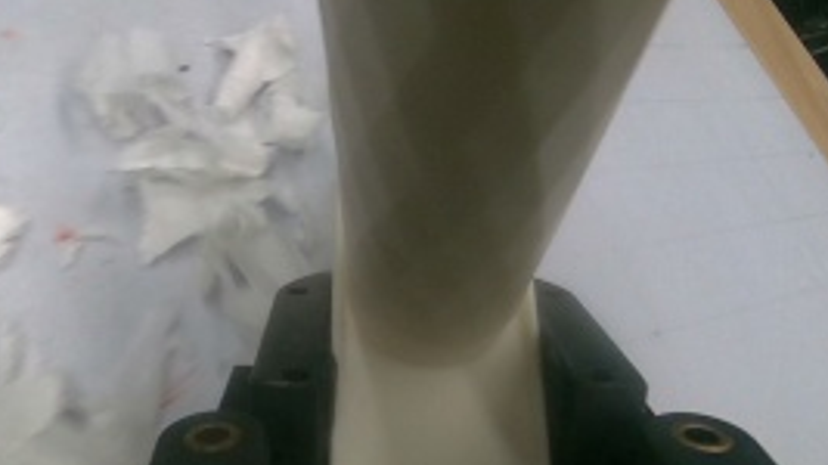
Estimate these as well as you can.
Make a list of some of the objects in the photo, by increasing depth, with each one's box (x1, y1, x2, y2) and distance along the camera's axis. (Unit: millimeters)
1. crumpled white tissue: [136, 180, 270, 264], 165 mm
2. crumpled white tissue: [202, 214, 310, 350], 167 mm
3. crumpled white tissue: [115, 127, 273, 183], 172 mm
4. crumpled white tissue: [74, 31, 189, 140], 177 mm
5. crumpled white tissue: [254, 74, 323, 149], 191 mm
6. crumpled white tissue: [214, 16, 295, 118], 200 mm

